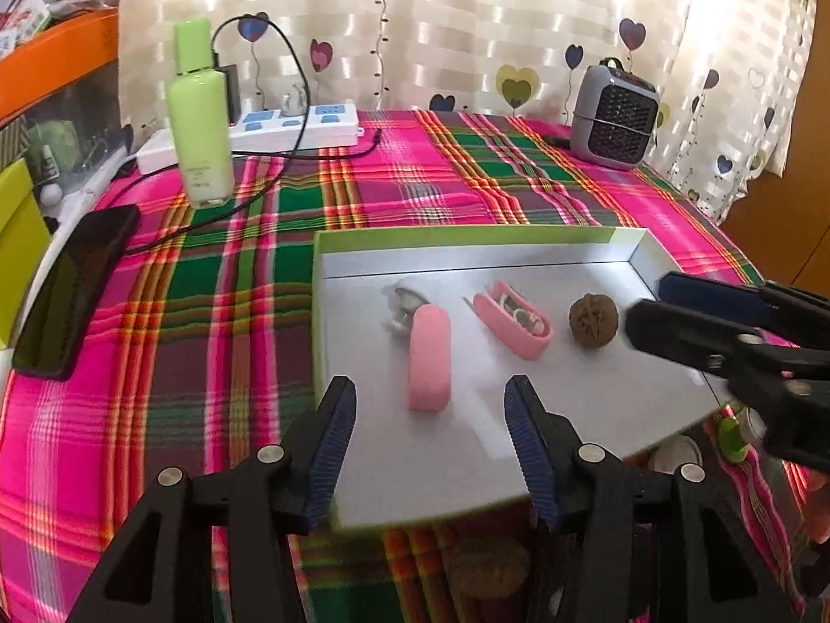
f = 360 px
In a depth map where nearer surfaces are rendered brighter, which of the white power strip or the green bottle seen at (196, 97) would appear darker?
Answer: The white power strip
Suppose the camera faces due south. Is the white power strip on the west or east side of the green bottle seen at (196, 97)?
Answer: West
Which edge should a side-to-side scan start from, left or right, if the green bottle seen at (196, 97) is meant to come after the white power strip?
Answer: Right
Imagine walking toward the camera from a point far beyond both objects along its line of sight. Which would you reach first, the white power strip or the green bottle seen at (196, 97)?
Answer: The white power strip
